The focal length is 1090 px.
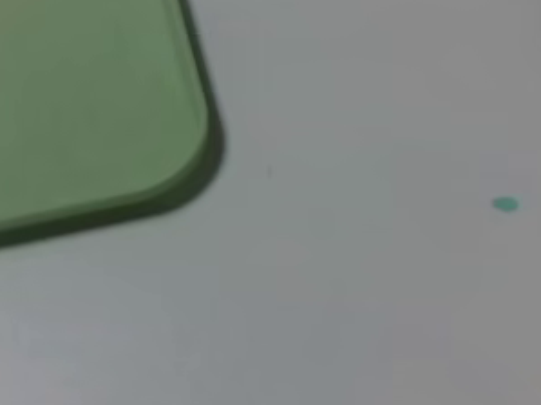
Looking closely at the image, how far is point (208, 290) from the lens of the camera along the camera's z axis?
15.23 inches

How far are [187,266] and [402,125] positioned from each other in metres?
0.10

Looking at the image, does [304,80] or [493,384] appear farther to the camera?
[304,80]

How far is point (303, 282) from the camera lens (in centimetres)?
38.9

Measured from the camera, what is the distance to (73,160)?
0.41 m

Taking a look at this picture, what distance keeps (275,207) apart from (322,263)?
0.03 metres

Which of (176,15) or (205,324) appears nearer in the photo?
(205,324)

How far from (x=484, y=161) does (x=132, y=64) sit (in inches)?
5.45

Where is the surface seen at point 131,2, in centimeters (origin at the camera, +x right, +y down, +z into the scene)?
(-5.7, -8.1, 44.2)

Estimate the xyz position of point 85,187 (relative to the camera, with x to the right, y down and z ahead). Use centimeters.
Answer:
(-6.8, -0.6, 40.0)

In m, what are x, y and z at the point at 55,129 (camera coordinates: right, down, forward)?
(-0.082, -0.028, 0.411)

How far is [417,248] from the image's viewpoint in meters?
0.40

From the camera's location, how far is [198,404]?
0.37 m

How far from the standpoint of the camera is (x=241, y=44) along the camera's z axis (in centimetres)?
44.0

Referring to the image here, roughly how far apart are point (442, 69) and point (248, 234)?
4.11 inches

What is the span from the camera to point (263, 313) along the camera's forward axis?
382 mm

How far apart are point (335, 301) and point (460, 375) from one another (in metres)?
0.05

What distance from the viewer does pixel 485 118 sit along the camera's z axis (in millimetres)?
423

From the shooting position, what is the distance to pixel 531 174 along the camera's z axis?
412 mm

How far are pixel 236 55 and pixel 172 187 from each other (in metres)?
0.07

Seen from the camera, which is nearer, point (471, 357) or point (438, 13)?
point (471, 357)
